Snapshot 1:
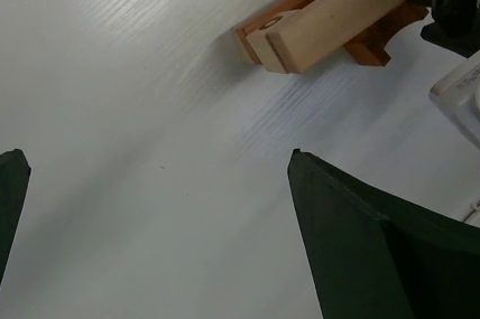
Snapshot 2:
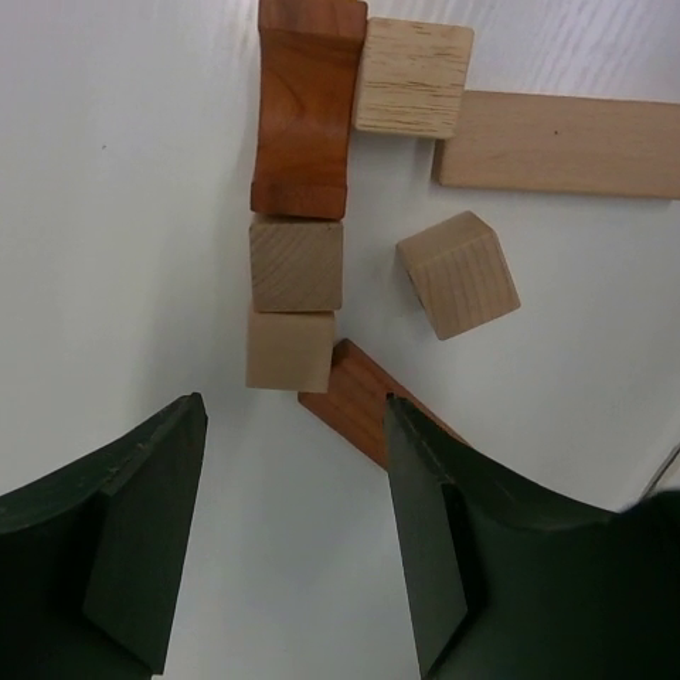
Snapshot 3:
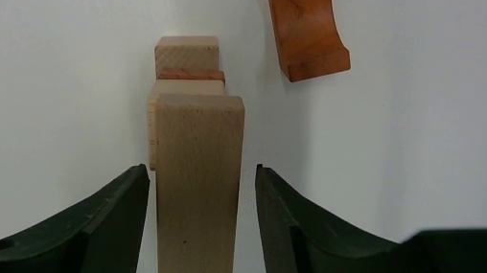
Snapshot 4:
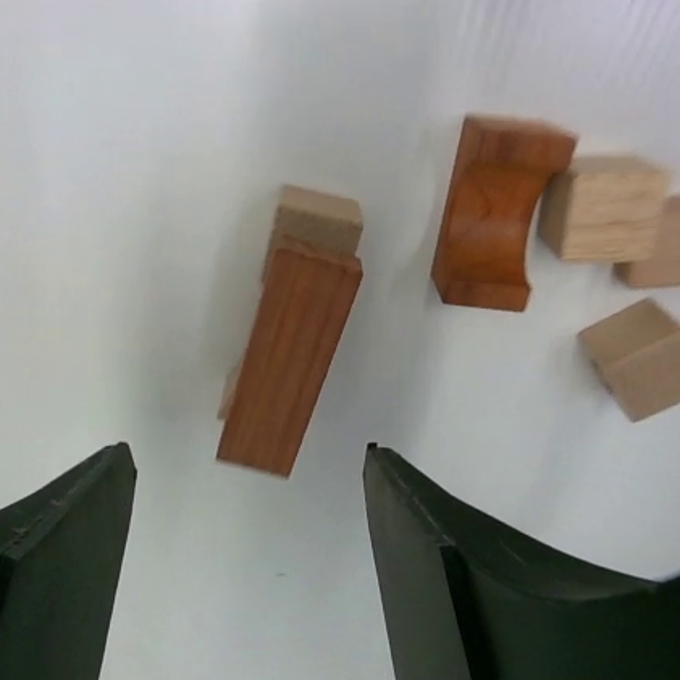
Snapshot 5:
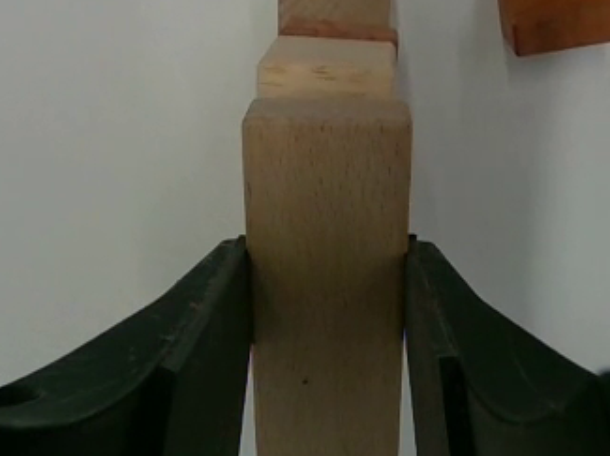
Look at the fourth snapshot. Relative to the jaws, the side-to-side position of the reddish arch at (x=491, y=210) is 84 millimeters right.
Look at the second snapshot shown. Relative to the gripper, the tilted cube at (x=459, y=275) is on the right.
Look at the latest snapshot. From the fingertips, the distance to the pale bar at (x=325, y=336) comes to 17 millimeters.
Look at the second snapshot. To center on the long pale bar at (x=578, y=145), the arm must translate right.
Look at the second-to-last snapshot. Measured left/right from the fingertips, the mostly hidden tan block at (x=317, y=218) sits 22 millimeters right.
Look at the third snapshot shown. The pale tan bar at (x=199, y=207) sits 137 millimeters from the camera.
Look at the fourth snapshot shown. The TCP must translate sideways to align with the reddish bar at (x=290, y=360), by 13 millimeters right.
